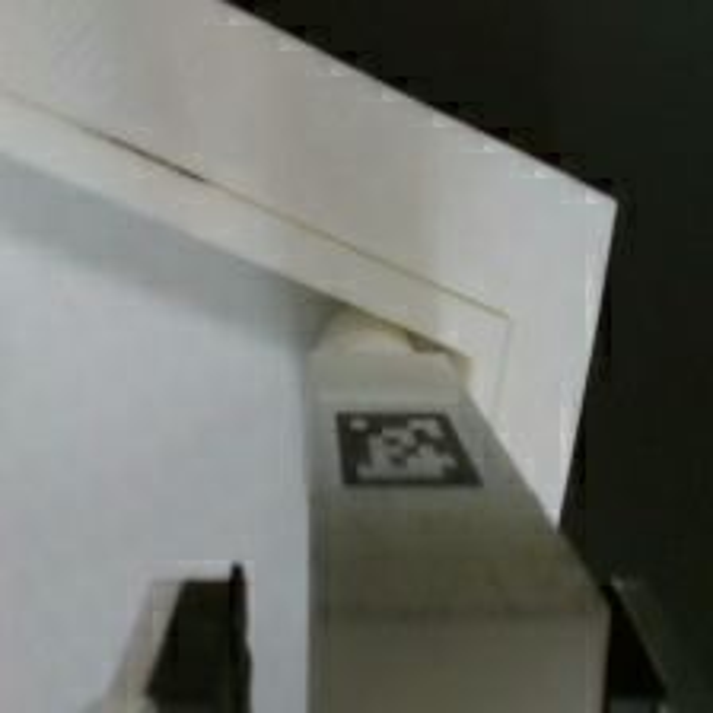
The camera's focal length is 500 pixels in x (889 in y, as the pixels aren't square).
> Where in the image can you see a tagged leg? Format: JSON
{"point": [409, 479]}
